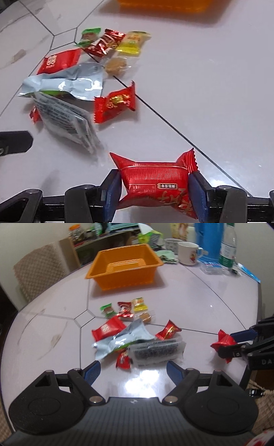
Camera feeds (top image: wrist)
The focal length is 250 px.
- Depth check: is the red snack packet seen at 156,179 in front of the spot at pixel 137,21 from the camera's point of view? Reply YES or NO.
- YES
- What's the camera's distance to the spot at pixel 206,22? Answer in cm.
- Estimated at 32.0 cm.
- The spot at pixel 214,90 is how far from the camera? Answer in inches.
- About 9.6 in from the camera.
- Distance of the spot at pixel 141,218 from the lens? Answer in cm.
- The spot at pixel 141,218 sits about 18.6 cm away.
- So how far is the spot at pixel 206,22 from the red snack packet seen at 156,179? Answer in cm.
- Close to 25.9 cm.
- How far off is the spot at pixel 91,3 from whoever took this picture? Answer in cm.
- It's about 45.5 cm away.
